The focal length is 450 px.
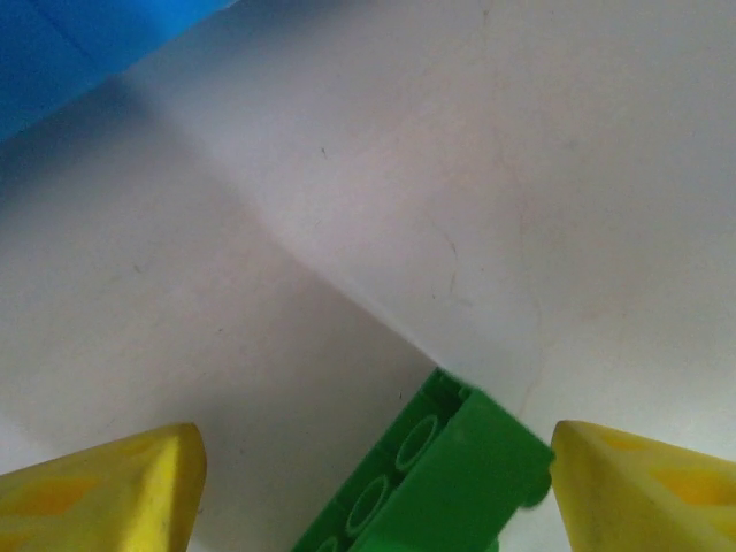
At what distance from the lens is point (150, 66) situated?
0.357 ft

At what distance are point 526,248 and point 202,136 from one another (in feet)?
0.276

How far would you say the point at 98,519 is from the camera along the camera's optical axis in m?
0.061

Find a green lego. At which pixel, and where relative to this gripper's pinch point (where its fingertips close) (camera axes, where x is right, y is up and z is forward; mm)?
[443,472], offset (12, 0, -13)

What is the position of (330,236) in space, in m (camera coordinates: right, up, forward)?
(-0.009, 0.009, 0.110)

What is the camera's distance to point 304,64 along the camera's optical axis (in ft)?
0.366

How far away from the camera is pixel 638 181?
11.6 cm

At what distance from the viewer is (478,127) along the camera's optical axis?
4.49 inches

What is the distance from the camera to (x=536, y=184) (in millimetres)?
114

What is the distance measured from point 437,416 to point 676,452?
4.1 cm

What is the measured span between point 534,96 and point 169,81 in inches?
3.59

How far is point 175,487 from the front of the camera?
8.2cm

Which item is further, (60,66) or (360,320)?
(360,320)

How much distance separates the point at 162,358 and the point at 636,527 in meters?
0.097

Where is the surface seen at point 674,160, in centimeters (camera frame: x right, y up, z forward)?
(8.0, 3.0, 11.7)

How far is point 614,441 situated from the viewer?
0.079 m

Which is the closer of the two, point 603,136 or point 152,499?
point 152,499
